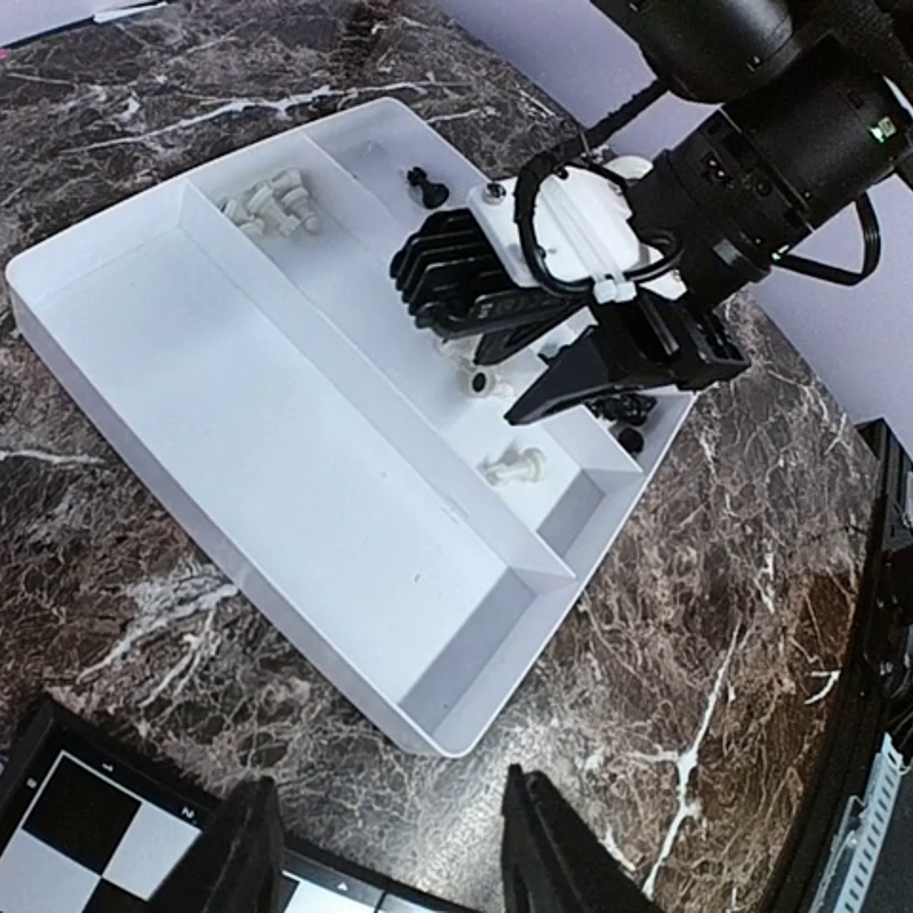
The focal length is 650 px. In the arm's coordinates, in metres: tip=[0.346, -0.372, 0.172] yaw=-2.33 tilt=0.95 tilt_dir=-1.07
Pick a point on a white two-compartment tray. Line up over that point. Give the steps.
White two-compartment tray: at (261, 375)
Going straight down, the gripper lands at: (230, 777)
Gap right in the image ≈ 0.002 m
Gap up in the image ≈ 0.173 m
Image right, in the arm's axes = (cos(yaw), sin(yaw)) = (cos(-2.33), sin(-2.33)) = (-0.688, -0.725)
Image up, in the arm's axes = (-sin(yaw), cos(yaw)) = (0.725, -0.688)
Move = gap right × image right + gap up × image up = 0.002 × (-0.688, -0.725) + 0.173 × (0.725, -0.688) = (0.124, -0.120) m
Target = tip + move = (0.346, -0.372) + (0.124, -0.120) = (0.470, -0.492) m
Distance to move = √(0.124² + (-0.120)²) = 0.173 m
Lined up already (within 0.02 m)? 0.173 ≥ 0.02, so no
